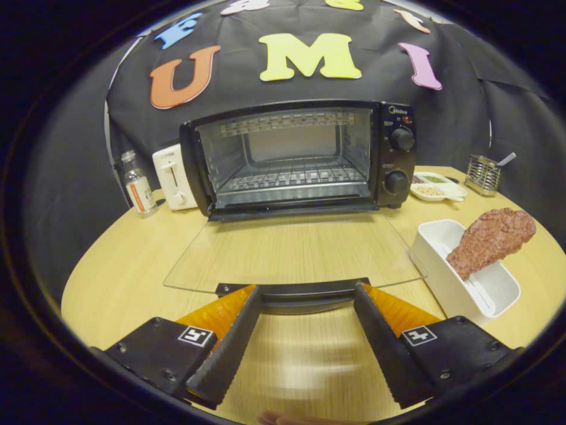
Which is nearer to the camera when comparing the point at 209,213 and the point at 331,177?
the point at 209,213

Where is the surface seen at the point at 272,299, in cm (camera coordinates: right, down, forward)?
(-1.1, 8.5, 14.7)

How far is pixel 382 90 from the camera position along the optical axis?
46.2cm

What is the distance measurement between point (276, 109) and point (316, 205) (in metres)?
0.172

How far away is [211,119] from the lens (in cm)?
22.6

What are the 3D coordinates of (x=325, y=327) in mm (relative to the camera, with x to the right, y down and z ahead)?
(32, 114, 132)

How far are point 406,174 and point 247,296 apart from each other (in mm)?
277

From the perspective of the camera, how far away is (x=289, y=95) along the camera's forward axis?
511 millimetres

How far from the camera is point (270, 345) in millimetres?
121

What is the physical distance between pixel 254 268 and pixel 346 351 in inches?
5.75

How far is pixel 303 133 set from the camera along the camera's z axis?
16.78 inches

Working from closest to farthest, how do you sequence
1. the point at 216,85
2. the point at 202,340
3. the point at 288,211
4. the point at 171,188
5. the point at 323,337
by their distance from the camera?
the point at 202,340 < the point at 323,337 < the point at 288,211 < the point at 171,188 < the point at 216,85

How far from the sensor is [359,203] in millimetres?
273

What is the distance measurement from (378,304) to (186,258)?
24.7 cm

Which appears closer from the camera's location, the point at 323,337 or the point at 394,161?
the point at 323,337

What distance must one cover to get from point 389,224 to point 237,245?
229mm

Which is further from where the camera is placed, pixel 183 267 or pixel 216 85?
pixel 216 85

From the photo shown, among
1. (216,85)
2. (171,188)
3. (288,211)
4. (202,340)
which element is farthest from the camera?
(216,85)

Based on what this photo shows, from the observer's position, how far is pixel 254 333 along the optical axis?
0.133 m

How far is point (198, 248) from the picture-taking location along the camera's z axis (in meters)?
0.262

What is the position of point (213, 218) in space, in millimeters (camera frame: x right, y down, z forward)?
(-115, 10, 299)

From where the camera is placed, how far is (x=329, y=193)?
0.302 metres

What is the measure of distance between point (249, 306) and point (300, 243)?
0.145m
